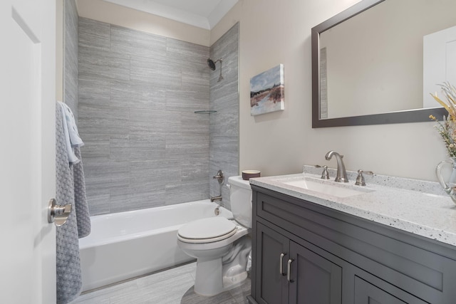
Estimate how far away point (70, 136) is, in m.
1.254
